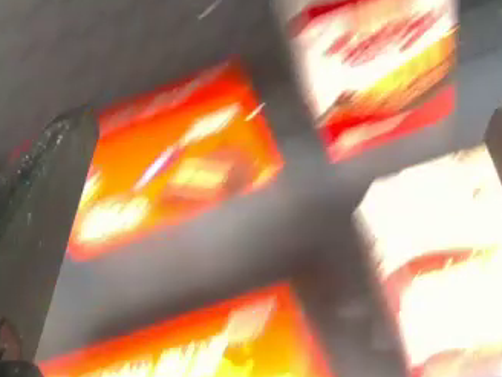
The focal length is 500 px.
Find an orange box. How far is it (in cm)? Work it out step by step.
Location: (185, 154)
Edge pixels: (133, 99), (181, 219)
Size in pixels = sqrt((181 - 133)^2 + (219 - 99)^2) = 129 px
Real size: about 9.9 cm
Depth = focal length * real size / size in pixels = 500 * 9.9 / 129 = 38.4 cm
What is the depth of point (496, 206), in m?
0.20
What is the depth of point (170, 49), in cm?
35.2
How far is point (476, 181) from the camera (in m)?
0.21
